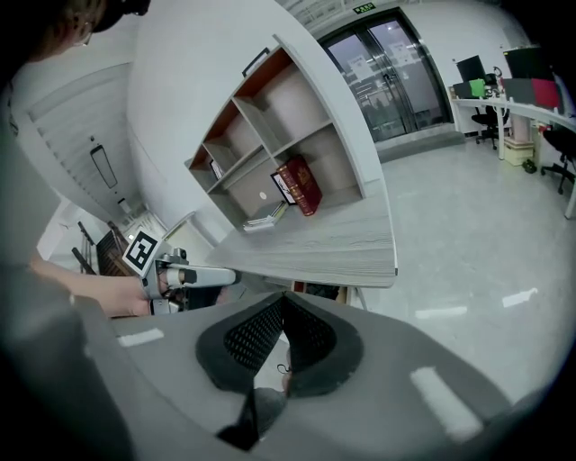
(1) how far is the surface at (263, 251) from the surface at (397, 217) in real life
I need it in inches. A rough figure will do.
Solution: 54in
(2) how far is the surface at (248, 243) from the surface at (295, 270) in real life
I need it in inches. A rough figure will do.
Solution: 15in
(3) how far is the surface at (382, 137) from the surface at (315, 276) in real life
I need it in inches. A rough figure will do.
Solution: 131in
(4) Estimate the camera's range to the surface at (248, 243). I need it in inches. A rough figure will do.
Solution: 27in
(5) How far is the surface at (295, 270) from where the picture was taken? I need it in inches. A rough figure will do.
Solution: 15in
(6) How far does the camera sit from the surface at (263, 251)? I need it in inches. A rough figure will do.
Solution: 22in
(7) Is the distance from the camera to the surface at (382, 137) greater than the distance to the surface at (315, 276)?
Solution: Yep
